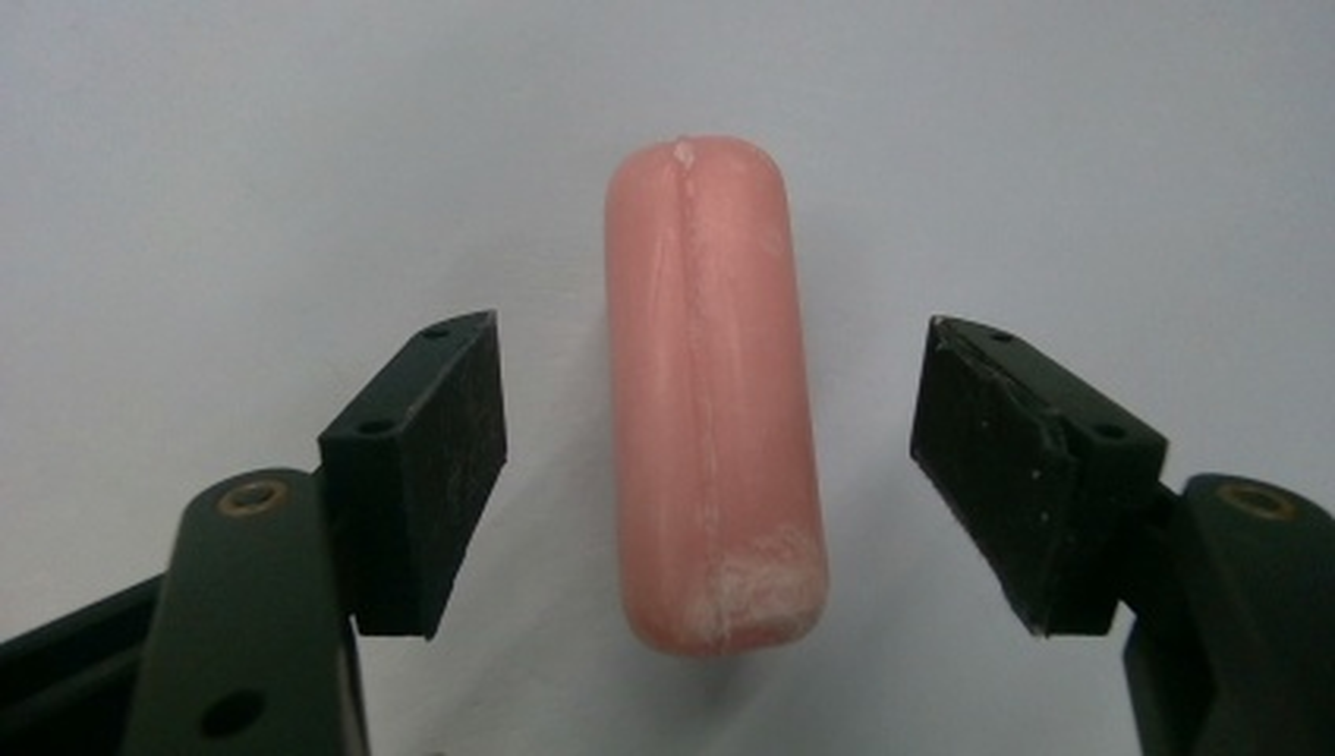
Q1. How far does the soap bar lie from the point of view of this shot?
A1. 9.3 centimeters

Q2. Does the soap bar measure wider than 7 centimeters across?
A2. nope

